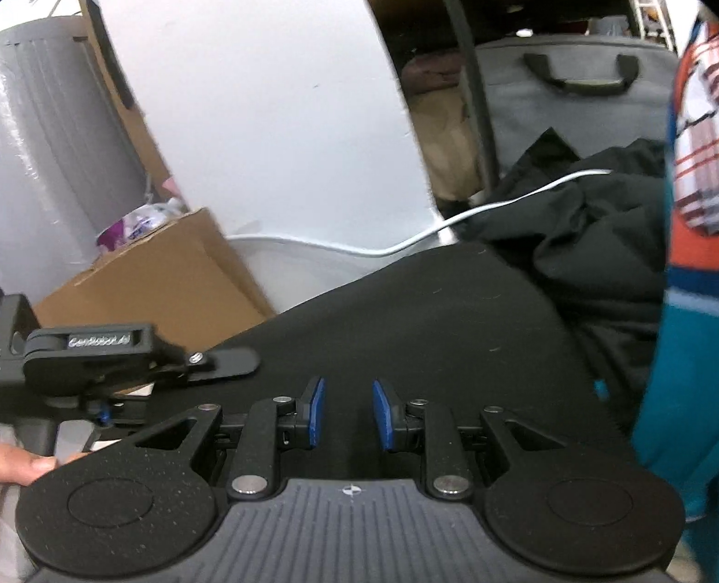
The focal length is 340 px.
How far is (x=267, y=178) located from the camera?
1.015ft

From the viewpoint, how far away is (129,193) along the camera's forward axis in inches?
23.45

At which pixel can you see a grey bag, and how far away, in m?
[573, 98], 0.343 m

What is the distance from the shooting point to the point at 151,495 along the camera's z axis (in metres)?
0.04

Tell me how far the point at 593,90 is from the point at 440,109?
0.913 ft

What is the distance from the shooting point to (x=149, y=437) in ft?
0.22

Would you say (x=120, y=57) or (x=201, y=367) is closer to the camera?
(x=201, y=367)

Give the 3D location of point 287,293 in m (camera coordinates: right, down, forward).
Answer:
(-0.079, 0.002, 0.371)

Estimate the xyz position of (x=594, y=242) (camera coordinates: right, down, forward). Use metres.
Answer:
(0.209, -0.045, 0.252)

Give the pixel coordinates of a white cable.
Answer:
(466, 214)

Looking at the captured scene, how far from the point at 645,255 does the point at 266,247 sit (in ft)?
1.17

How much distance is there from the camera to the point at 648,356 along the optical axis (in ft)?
0.61

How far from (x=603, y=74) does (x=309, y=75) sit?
1.247ft

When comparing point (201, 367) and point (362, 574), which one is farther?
point (201, 367)

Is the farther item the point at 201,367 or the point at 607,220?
the point at 607,220

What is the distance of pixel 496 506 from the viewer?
0.155 ft

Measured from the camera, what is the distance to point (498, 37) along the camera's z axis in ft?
1.24

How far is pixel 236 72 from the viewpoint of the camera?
25.1cm
